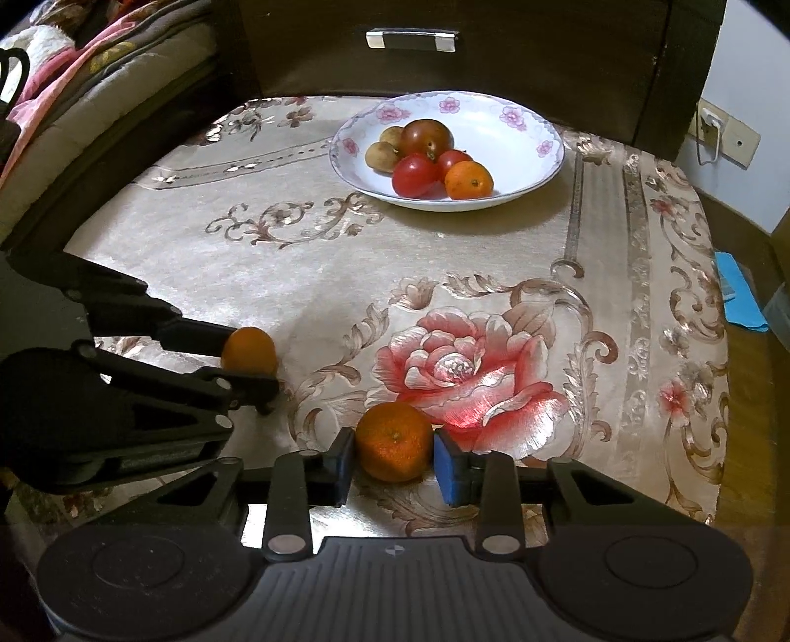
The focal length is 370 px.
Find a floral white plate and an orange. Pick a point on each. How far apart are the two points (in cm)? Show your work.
Floral white plate: pixel (503, 135), depth ≈ 27.4 cm
Orange: pixel (393, 437), depth ≈ 13.0 cm
Offset across the image ≈ 24.1 cm
Depth offset = 27.4 − 13.0 = 14.4 cm
Straight-line distance = √(offset across the image² + depth offset²) = √(24.1² + 14.4²) = 28.1 cm
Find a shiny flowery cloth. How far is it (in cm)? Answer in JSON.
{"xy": [547, 324], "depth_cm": 19.4}
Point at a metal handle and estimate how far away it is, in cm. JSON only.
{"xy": [379, 38], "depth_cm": 25.9}
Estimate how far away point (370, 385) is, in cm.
19.0
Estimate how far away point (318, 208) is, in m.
0.265
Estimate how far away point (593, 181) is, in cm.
25.2
